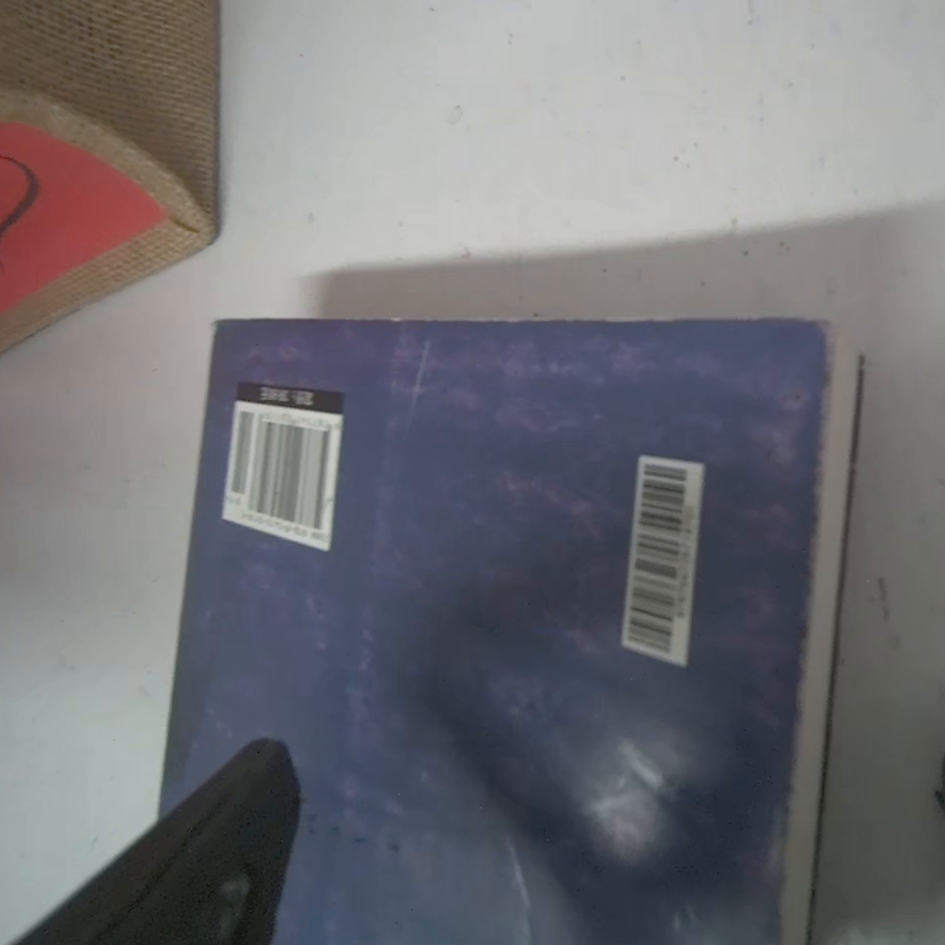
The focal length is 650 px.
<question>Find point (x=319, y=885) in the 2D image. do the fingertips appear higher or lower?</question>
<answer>Higher.</answer>
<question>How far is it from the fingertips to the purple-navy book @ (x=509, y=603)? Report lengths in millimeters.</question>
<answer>About 24mm.</answer>
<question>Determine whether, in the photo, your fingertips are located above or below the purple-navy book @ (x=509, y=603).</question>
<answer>Below.</answer>
